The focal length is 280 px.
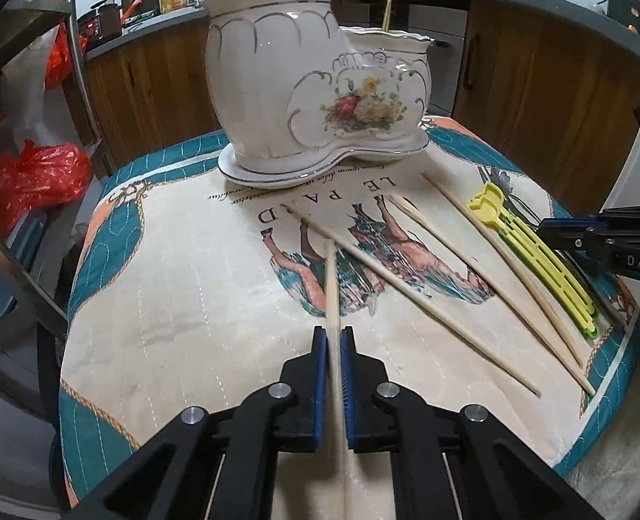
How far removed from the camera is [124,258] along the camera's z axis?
0.165 meters

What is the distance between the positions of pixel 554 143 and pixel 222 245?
584 millimetres

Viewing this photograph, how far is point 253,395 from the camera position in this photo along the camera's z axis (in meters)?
0.076

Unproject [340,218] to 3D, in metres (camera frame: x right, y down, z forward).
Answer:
(0.014, -0.028, 0.185)

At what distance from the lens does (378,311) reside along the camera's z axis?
0.138 meters

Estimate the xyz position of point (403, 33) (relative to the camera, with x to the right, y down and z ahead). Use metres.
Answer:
(0.056, -0.160, 0.142)

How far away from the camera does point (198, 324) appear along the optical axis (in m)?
0.133

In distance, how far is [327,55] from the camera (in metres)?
0.133

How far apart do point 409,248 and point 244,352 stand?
0.367ft

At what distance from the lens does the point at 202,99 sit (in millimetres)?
1173

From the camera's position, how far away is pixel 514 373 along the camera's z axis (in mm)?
108

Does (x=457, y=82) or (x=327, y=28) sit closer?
(x=327, y=28)

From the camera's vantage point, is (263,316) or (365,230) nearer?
(263,316)

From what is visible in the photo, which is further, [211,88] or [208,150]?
[208,150]

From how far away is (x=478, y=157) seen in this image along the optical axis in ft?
0.822

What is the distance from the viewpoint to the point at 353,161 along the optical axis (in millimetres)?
236

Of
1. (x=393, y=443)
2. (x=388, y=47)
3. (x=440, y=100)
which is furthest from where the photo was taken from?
(x=440, y=100)

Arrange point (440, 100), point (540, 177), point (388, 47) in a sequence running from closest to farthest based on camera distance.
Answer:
point (388, 47), point (540, 177), point (440, 100)

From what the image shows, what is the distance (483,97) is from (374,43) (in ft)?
1.670

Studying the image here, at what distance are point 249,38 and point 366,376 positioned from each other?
170 mm

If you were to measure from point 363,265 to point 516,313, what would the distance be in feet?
0.318

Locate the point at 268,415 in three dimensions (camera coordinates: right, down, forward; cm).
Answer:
(-1.4, 4.2, 6.7)

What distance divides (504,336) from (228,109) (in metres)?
0.209
